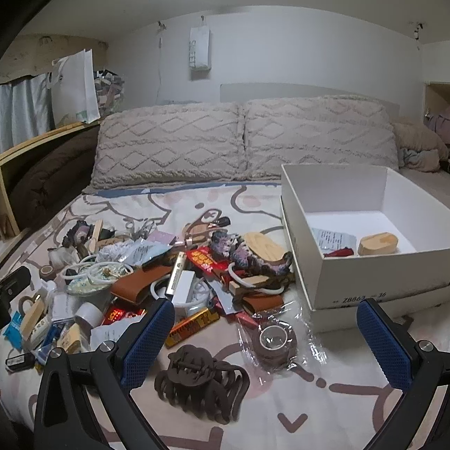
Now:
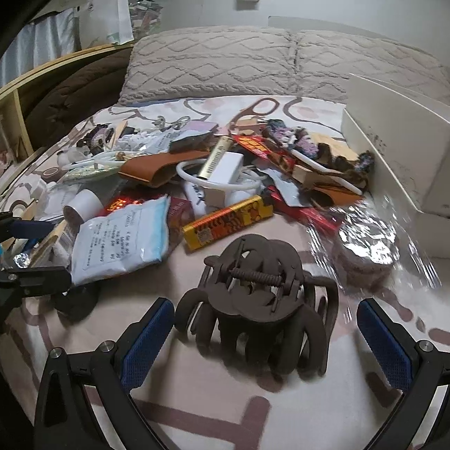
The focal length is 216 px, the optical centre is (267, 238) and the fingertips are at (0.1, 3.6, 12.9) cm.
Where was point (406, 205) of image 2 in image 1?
[306, 303]
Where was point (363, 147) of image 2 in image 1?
[288, 243]
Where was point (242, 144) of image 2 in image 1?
[194, 260]
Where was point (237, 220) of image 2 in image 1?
[195, 325]
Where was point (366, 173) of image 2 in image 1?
[287, 272]
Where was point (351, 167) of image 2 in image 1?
[273, 273]
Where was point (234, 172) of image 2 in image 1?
[189, 290]
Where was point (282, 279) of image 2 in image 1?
[201, 368]
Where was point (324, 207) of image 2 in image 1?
[251, 311]
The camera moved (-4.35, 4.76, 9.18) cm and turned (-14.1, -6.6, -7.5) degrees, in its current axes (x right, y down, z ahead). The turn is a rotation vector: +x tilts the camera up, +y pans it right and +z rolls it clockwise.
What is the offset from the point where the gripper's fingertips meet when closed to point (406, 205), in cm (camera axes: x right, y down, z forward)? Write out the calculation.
Match in image 1: (306, 303)
Lens distortion: too large to triangulate
Depth by eye ≈ 13.9 cm
Right of the camera ≈ 10.7 cm
Down from the camera ≈ -2.6 cm
Offset = (right, down, depth) − fingertips = (10.7, -2.6, 13.9) − (0.1, 3.6, 12.9) = (10.6, -6.2, 1.0) cm
Between the fingers? no
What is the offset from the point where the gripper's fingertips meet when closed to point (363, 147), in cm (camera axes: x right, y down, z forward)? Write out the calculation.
Match in image 1: (288, 243)
Lens distortion: too large to triangulate
Depth by eye ≈ 23.0 cm
Right of the camera ≈ 11.9 cm
Down from the camera ≈ -11.3 cm
Offset = (right, down, depth) − fingertips = (11.9, -11.3, 23.0) − (0.1, 3.6, 12.9) = (11.8, -14.9, 10.1) cm
Between the fingers? no
